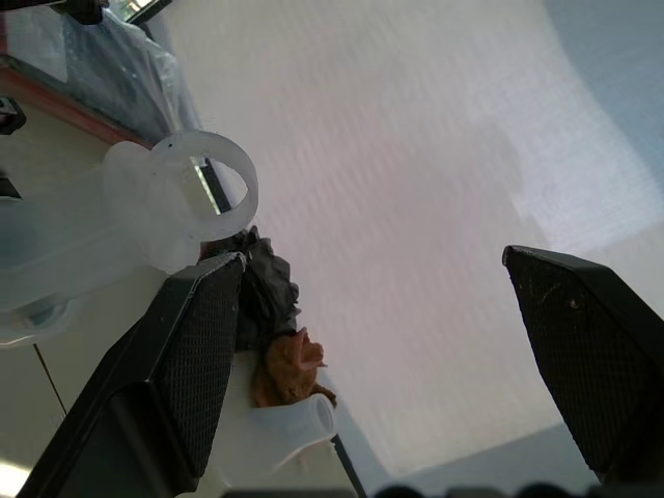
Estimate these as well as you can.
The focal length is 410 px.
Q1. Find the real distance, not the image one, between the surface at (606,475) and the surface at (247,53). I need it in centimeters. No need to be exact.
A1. 96 centimeters

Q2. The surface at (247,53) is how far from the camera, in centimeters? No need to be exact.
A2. 88 centimeters

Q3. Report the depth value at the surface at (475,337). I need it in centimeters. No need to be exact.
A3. 78 centimeters

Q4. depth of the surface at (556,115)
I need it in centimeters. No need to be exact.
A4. 71 centimeters

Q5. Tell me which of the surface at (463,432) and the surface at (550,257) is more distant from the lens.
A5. The surface at (463,432)

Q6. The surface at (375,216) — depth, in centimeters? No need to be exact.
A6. 82 centimeters

